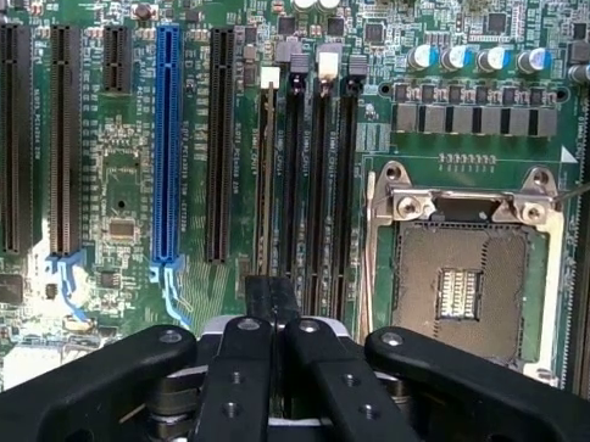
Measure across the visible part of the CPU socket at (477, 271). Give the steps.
True size: about 7.7 cm
Endpoints: (364, 266), (560, 276)
Size in pixels = sqrt((560 - 364)^2 + (276 - 266)^2) = 196 px
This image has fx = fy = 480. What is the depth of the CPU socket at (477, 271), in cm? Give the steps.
Depth = focal length * true size / size in pixels = 480 * 7.7 / 196 = 18.9 cm
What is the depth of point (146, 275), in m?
0.194
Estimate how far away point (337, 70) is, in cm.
16.8
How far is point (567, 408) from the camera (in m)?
0.078
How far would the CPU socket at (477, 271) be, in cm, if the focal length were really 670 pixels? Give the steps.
Depth = focal length * true size / size in pixels = 670 * 7.7 / 196 = 26.3 cm
